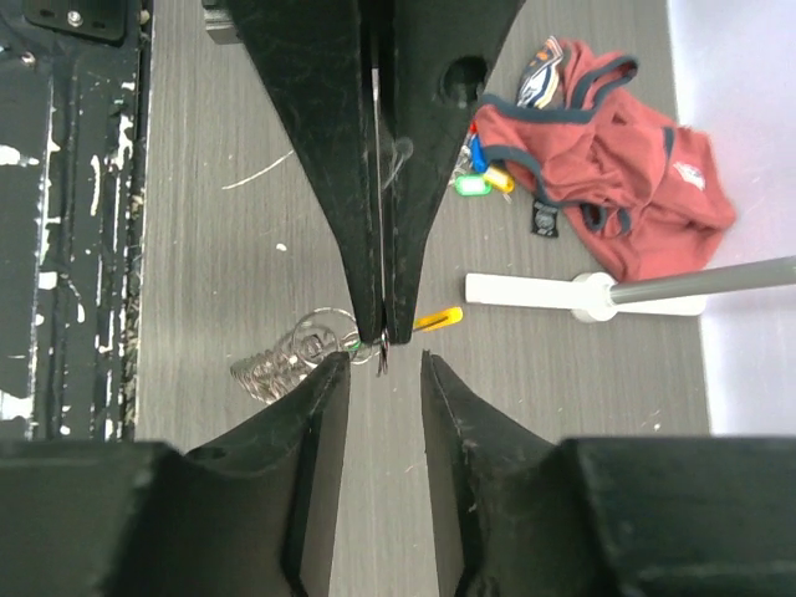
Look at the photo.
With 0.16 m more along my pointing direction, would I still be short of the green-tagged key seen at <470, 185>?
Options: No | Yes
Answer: Yes
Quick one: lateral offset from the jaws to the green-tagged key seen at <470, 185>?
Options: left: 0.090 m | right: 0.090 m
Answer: right: 0.090 m
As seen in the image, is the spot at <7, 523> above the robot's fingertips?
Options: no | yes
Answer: no
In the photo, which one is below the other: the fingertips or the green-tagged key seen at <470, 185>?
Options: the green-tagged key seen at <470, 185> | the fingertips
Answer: the fingertips
